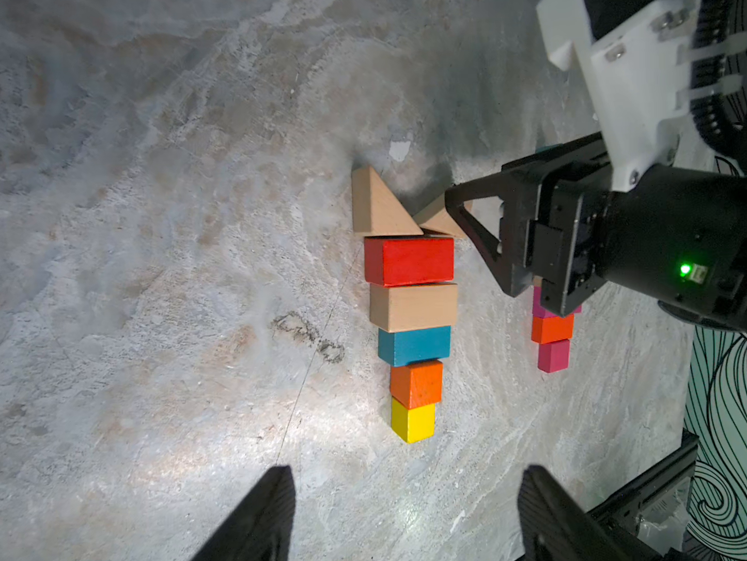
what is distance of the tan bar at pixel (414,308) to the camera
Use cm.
roughly 24.4cm

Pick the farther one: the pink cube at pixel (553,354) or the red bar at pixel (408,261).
the pink cube

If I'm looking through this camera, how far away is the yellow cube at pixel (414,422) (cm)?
roughly 25.9cm

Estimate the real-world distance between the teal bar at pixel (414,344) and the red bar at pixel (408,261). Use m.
roughly 0.057m

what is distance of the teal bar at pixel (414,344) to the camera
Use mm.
roughly 252mm

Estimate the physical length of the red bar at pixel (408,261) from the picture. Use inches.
roughly 2.6in

